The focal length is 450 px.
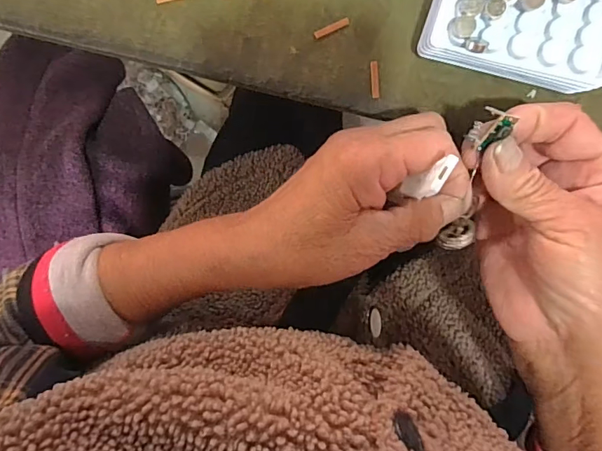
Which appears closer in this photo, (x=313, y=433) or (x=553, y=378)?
(x=313, y=433)

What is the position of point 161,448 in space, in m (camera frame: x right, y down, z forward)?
(-0.055, 0.087, 0.168)

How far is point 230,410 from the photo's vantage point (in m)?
0.170

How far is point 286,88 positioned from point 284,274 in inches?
5.04

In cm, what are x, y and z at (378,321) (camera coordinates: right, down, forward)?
(5.6, 7.1, 33.4)

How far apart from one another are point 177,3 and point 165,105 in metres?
0.670

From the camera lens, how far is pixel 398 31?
0.937 ft

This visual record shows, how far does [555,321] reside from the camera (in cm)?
22.7

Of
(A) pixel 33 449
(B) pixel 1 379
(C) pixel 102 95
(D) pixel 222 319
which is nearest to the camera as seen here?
(A) pixel 33 449

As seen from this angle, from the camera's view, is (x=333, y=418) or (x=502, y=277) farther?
(x=502, y=277)

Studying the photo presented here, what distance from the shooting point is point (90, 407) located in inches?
6.65

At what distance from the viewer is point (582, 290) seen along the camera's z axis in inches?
8.41

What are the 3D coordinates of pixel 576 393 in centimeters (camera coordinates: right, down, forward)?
(13.8, 8.6, 24.1)

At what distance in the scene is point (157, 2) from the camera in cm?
28.5

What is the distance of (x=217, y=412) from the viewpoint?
16.9 centimetres

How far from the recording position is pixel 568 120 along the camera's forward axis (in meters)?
0.232

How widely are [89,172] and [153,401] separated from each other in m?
0.369

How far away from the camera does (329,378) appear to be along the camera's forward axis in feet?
0.638

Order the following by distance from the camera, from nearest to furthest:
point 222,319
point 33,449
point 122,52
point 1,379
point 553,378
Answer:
1. point 33,449
2. point 1,379
3. point 553,378
4. point 122,52
5. point 222,319

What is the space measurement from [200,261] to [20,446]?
11.8 centimetres

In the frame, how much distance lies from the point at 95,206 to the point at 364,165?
367 millimetres

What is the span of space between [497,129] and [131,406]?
20.4cm

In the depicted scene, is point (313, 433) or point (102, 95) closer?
point (313, 433)
